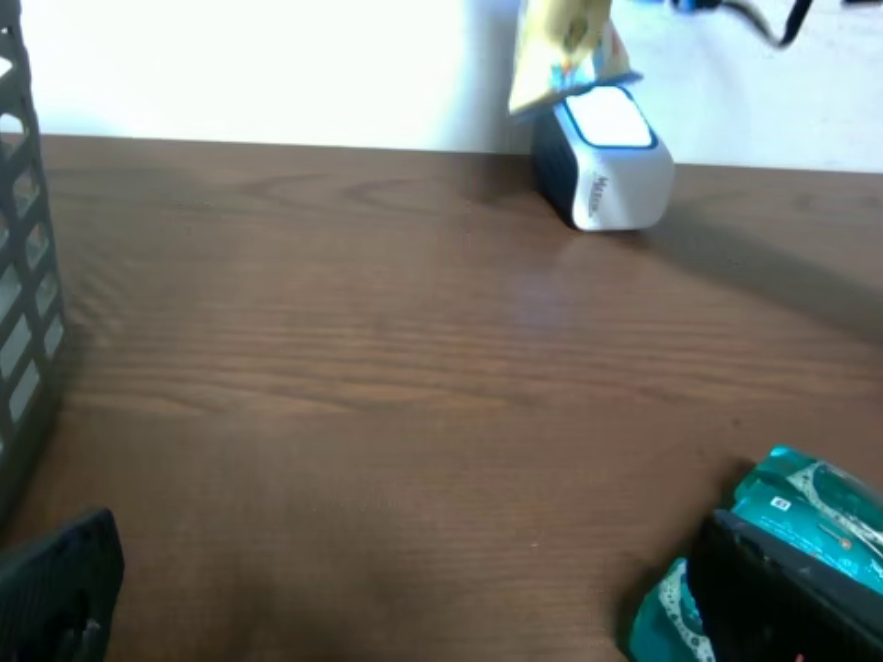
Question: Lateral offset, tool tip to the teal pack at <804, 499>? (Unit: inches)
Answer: Right by 5.6 in

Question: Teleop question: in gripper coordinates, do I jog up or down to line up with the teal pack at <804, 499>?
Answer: Down

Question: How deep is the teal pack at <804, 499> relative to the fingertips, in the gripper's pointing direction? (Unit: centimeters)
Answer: About 9.0 cm

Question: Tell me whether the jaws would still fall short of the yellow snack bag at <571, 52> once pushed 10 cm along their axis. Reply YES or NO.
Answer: YES

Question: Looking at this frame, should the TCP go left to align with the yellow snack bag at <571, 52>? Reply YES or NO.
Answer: NO

